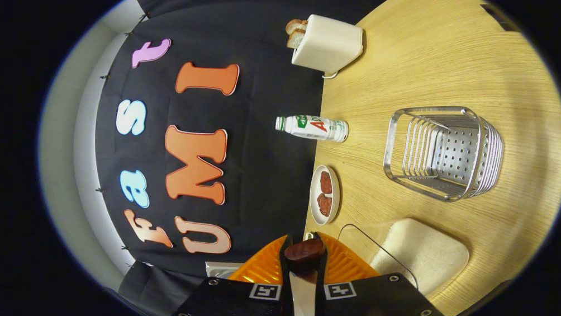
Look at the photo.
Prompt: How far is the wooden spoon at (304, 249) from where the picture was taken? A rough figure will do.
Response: 10 centimetres

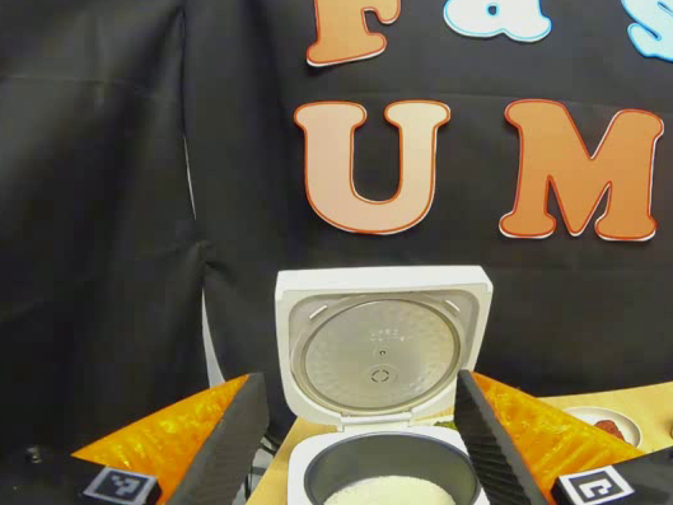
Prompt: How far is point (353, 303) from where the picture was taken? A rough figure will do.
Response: 41 centimetres

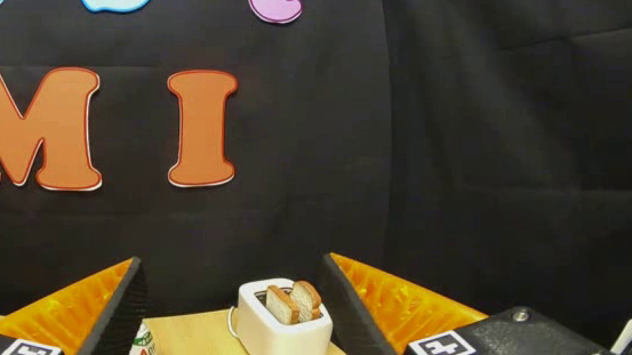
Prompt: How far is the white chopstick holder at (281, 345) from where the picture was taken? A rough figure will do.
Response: 55 centimetres

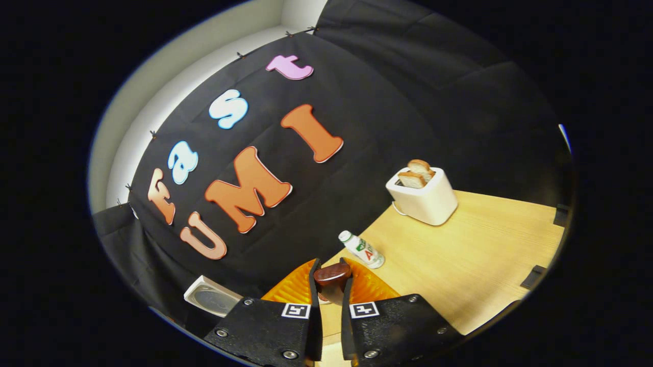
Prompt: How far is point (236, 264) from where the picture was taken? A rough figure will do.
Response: 73 centimetres

